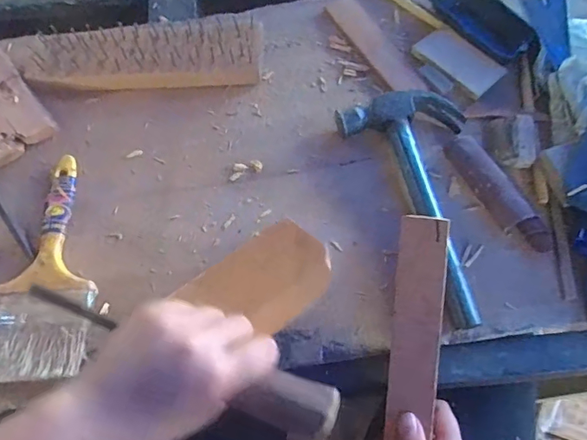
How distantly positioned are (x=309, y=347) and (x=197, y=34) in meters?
0.35

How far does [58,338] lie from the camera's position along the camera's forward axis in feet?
1.38

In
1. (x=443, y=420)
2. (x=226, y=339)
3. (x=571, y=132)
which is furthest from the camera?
(x=571, y=132)

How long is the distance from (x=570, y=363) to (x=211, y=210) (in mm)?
350

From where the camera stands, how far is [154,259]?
466 millimetres

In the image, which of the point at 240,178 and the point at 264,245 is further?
the point at 240,178

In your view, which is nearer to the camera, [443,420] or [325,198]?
[443,420]

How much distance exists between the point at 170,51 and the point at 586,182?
427 millimetres

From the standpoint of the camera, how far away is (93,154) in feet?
1.69

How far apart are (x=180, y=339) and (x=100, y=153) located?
29.9cm

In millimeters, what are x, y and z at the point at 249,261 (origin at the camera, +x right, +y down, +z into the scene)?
(-36, 34, 410)

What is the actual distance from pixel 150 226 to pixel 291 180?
5.70 inches

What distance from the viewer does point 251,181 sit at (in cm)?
49.4

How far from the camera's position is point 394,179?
1.581 feet

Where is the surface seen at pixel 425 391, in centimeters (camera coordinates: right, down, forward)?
(10.4, 13.5, 38.7)

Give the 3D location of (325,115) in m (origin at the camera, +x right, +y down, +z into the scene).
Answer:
(0.034, -0.110, 0.520)

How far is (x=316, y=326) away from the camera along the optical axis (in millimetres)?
434

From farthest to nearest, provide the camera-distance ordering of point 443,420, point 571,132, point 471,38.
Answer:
point 471,38 → point 571,132 → point 443,420

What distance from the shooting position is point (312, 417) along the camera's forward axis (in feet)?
0.96

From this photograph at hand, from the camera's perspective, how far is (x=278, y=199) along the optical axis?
1.590ft

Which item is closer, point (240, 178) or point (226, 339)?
point (226, 339)

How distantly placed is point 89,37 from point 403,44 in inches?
13.68

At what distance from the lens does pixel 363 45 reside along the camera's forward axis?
0.55 meters
